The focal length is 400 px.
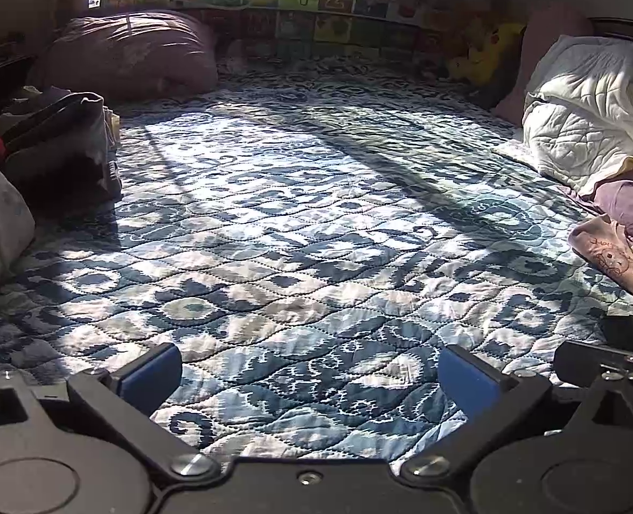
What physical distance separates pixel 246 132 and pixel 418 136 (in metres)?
0.461

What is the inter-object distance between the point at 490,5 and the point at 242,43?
1295 millimetres

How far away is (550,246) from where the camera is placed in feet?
1.979

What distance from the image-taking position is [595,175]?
0.807 m

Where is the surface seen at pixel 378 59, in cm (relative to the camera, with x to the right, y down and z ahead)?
(31.2, -98.7, 182.2)

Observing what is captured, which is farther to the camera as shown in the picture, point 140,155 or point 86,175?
point 140,155

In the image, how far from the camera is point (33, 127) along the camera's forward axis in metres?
0.543

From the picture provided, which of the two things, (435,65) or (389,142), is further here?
(435,65)

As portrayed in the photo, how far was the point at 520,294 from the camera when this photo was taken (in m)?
0.480

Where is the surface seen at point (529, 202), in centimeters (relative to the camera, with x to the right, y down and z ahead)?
(44.0, -11.1, 74.2)

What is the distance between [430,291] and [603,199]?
2.013ft

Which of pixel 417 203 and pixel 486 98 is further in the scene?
pixel 486 98

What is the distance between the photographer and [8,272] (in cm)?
42.2

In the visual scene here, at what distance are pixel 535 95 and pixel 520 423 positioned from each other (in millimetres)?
1235

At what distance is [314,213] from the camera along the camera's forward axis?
0.616 meters

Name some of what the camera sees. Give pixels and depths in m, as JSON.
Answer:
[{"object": "wide bed", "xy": [309, 240], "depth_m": 0.548}]

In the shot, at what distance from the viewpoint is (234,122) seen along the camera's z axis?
1.016 metres

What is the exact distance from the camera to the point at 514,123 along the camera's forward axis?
4.323 ft
